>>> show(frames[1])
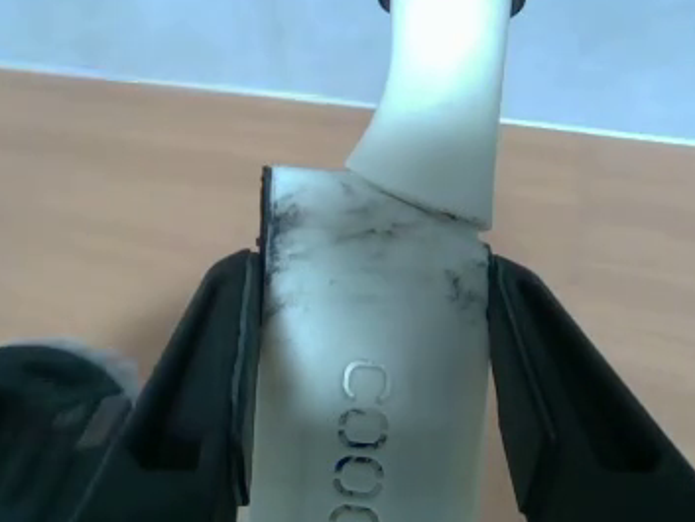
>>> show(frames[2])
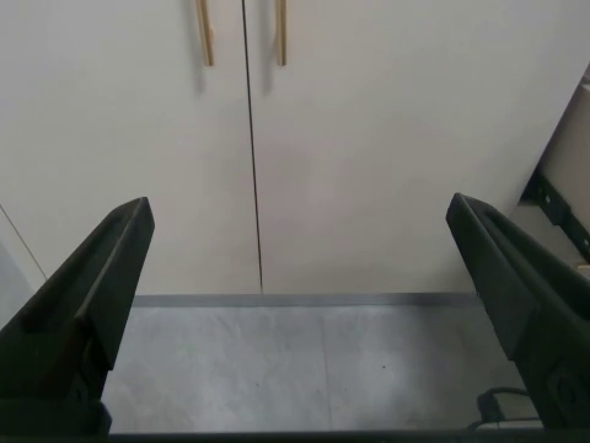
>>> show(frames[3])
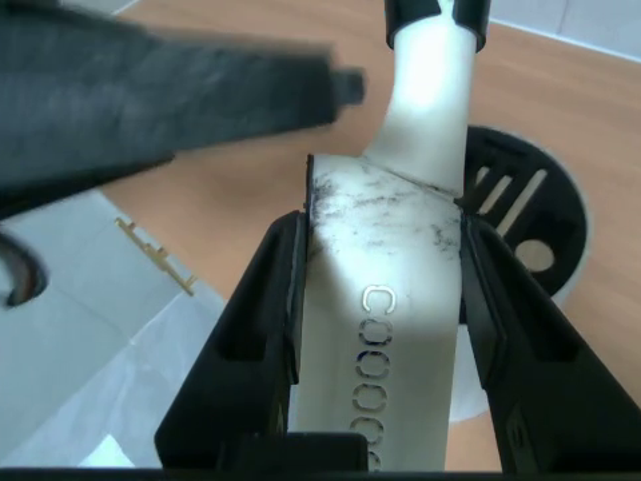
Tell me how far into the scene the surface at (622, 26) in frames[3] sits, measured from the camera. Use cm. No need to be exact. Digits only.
60
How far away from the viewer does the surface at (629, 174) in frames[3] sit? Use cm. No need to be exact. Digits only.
50
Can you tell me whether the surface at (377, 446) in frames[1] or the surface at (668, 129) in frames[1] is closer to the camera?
surface at (377, 446) in frames[1]
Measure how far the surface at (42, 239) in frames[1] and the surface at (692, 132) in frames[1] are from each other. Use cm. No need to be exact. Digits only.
65
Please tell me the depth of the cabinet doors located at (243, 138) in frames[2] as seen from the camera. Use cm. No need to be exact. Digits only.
56
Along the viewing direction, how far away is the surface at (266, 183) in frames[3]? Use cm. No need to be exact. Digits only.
60
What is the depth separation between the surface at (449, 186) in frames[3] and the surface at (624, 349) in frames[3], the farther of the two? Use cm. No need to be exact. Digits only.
27
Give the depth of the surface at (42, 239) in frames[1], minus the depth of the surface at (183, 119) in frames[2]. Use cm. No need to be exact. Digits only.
11
